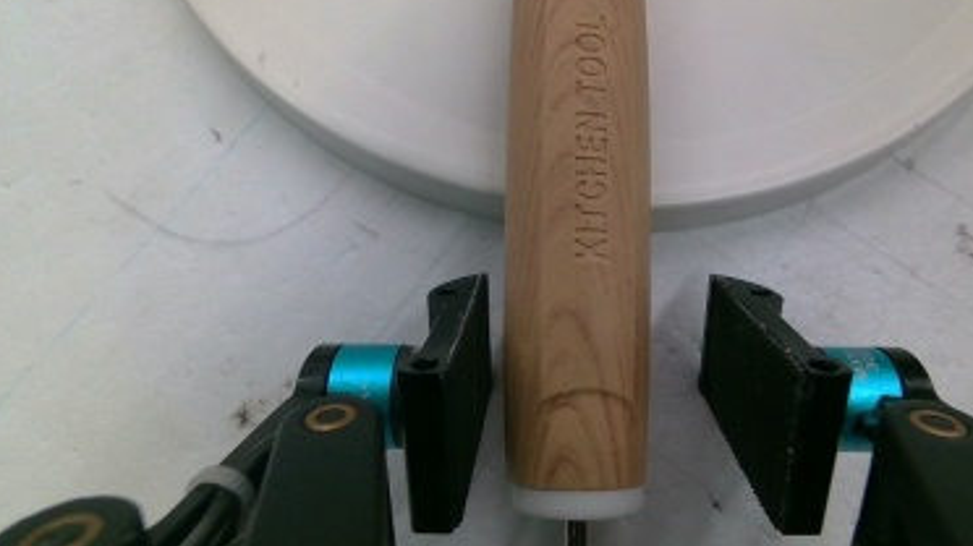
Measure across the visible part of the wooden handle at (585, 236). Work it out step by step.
True span ≈ 1.9 cm
Endpoints: (508, 236), (647, 236)
Span in pixels = 647 - 508 = 139 px
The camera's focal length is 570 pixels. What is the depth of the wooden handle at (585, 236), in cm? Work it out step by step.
Depth = focal length × true span / span in pixels = 570 × 1.9 / 139 = 7.8 cm
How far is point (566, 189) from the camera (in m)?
0.075
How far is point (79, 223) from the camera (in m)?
0.114
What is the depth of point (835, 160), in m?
0.104
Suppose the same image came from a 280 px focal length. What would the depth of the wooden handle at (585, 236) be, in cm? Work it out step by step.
Depth = focal length × true span / span in pixels = 280 × 1.9 / 139 = 3.8 cm
